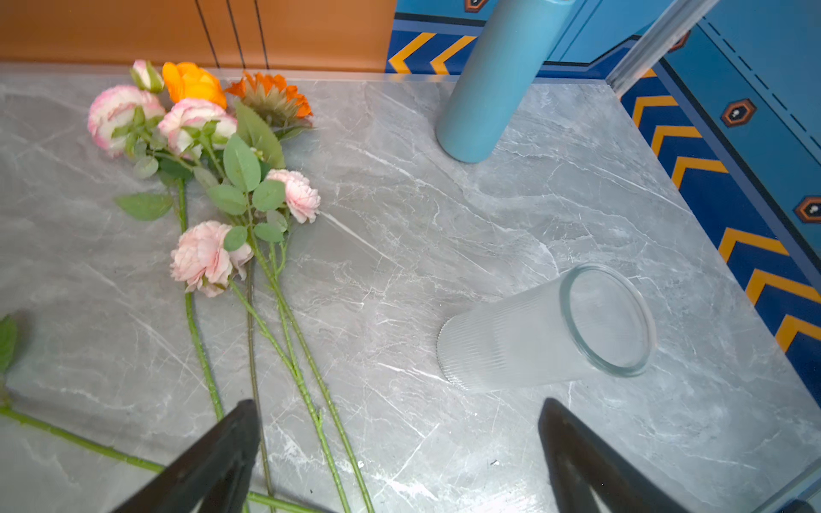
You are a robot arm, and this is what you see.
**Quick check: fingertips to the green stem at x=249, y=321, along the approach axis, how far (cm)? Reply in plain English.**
Roughly 18.5 cm.

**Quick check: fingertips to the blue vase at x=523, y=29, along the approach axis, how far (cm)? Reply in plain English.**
Roughly 31.2 cm.

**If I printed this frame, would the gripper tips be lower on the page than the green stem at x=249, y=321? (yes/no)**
Yes.

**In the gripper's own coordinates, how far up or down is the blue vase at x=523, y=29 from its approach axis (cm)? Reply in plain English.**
I'd say 14.9 cm up.

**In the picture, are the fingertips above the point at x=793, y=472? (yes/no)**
Yes.

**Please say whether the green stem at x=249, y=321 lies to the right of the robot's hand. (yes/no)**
no

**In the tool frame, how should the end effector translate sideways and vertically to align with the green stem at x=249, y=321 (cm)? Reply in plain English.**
It's 15.9 cm left and 11.4 cm down.

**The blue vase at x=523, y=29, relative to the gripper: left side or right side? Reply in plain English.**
My answer: right.

